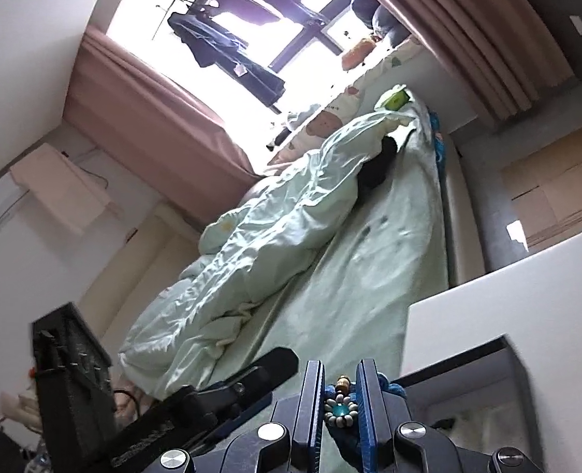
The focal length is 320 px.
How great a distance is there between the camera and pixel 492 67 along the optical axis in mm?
1111

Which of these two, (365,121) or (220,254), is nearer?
(365,121)

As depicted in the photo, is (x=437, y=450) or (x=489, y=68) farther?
(x=489, y=68)

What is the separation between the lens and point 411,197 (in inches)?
23.91

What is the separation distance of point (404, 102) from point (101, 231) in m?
2.17

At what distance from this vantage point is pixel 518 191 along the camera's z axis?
0.95 meters

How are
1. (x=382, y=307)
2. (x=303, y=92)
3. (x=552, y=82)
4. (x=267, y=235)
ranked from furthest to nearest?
(x=303, y=92) > (x=552, y=82) > (x=267, y=235) > (x=382, y=307)

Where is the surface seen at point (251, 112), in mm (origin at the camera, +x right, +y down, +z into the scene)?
(-366, -1084, 2633)

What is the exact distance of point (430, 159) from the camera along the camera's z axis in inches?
32.69

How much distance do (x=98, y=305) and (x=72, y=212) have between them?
0.69 meters

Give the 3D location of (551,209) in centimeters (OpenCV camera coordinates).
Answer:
(80.5, -12.6, 75.8)

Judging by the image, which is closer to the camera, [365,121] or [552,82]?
[365,121]

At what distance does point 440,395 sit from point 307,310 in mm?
377

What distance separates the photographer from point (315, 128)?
180.3 cm

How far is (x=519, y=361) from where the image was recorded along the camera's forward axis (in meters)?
0.16

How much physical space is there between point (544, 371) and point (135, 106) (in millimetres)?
2362

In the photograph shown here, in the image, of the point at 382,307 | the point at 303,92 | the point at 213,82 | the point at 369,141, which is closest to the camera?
the point at 382,307

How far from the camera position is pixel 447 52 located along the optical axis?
117.4cm

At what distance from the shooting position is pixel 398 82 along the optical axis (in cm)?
146.2

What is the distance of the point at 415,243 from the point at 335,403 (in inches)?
17.09

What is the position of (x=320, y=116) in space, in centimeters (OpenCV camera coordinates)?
(14.8, -69.5, 175.0)

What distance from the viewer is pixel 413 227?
0.53 meters

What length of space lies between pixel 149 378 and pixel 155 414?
1221 millimetres
